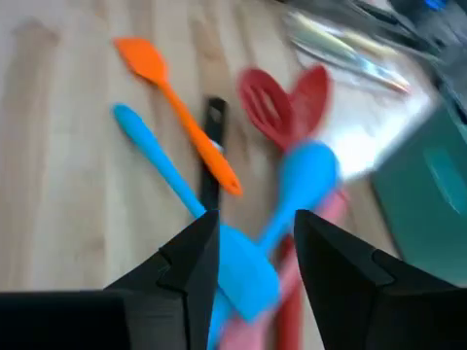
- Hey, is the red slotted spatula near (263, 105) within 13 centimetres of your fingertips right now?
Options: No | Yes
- No
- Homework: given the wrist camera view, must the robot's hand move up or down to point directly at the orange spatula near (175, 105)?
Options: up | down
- up
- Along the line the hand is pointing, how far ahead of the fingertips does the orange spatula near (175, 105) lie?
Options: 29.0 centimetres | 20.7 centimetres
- 20.7 centimetres
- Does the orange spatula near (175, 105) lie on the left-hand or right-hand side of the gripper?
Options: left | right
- left
